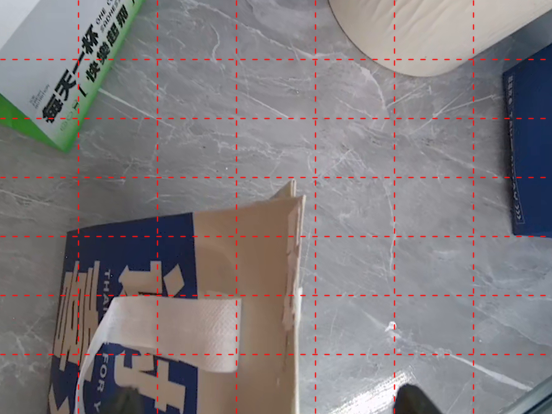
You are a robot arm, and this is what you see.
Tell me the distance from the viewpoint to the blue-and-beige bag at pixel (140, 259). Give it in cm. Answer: 24 centimetres.
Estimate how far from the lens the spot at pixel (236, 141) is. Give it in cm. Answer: 43 centimetres.
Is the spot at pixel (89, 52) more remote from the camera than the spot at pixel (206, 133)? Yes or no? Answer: No.
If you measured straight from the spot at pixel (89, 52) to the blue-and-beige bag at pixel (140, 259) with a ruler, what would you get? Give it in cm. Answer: 21 centimetres.
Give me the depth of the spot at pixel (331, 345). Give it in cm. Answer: 42 centimetres.
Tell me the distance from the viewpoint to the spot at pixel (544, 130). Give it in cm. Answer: 45 centimetres.
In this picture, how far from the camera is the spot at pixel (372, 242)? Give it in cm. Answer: 45 centimetres.
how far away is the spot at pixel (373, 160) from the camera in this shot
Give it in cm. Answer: 46 centimetres.
